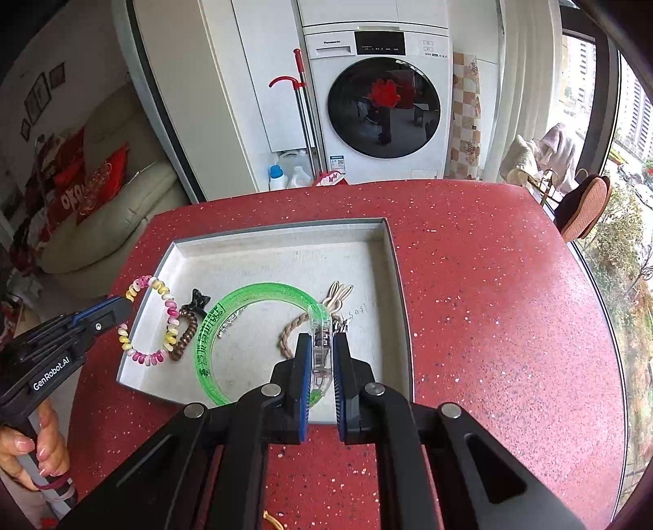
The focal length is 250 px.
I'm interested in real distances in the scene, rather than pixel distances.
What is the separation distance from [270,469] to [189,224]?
0.40 metres

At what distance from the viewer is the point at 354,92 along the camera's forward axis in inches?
32.48

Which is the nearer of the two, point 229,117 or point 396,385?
point 396,385

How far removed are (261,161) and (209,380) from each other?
1.08m

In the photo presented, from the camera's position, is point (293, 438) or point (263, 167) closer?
point (293, 438)

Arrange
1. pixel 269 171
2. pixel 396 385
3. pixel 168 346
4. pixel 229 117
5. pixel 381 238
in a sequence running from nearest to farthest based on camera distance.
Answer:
pixel 168 346
pixel 396 385
pixel 381 238
pixel 229 117
pixel 269 171

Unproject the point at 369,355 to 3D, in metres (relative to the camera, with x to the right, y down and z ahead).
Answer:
(0.045, 0.068, 0.212)

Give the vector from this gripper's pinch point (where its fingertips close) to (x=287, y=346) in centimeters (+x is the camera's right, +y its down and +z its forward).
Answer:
(-3.0, 2.6, 9.5)

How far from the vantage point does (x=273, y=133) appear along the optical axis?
1049 millimetres

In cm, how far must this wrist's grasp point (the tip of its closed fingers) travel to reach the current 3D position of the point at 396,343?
10.4

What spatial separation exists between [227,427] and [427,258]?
27.0 centimetres

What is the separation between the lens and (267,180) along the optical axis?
1.09 m

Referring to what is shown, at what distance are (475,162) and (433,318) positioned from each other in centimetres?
121.5

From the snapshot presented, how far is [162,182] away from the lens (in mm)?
829

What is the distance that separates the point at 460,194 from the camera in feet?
1.11

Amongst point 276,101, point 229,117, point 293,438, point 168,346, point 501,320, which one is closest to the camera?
point 293,438

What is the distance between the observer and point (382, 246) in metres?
0.29

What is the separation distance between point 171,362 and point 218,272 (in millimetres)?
128

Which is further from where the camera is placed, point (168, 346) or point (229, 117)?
point (229, 117)

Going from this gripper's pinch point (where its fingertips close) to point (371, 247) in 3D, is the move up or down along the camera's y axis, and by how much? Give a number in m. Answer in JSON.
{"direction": "up", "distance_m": 0.074}

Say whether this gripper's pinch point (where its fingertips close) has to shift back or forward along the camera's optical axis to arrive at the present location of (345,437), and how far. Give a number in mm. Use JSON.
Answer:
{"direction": "back", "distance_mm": 67}

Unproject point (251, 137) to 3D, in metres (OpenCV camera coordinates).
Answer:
(-0.277, -0.578, 0.883)

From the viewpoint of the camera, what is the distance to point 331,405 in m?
0.19

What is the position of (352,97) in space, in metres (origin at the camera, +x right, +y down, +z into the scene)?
(0.139, -0.757, 0.842)

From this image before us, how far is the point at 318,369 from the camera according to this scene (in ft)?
0.39

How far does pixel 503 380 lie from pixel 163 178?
1.17 m

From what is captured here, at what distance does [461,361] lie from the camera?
19.6 cm
